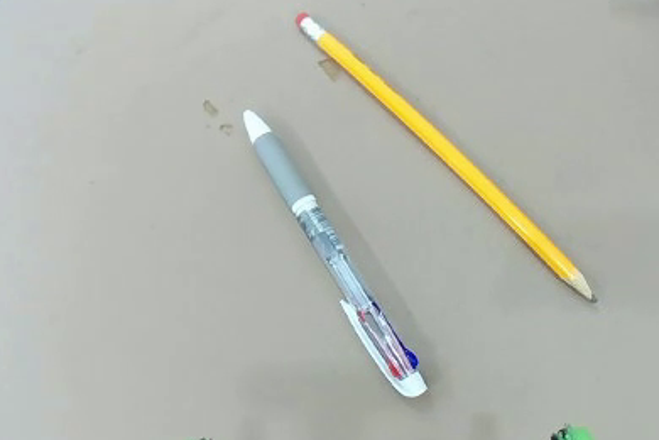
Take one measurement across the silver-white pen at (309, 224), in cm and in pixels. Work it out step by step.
Physical size ≈ 14.1 cm
Edge pixels: (243, 118), (418, 396)
Apparent size = √((418 − 243)² + (396 − 118)²) = 328 px
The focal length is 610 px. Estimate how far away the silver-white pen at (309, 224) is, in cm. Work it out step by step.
Depth = focal length × physical size / apparent size = 610 × 14.1 / 328 = 26.2 cm
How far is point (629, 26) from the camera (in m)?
0.245
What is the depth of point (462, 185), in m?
0.248
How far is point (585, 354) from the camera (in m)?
0.232
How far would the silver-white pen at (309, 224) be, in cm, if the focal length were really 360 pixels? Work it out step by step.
Depth = focal length × physical size / apparent size = 360 × 14.1 / 328 = 15.5 cm
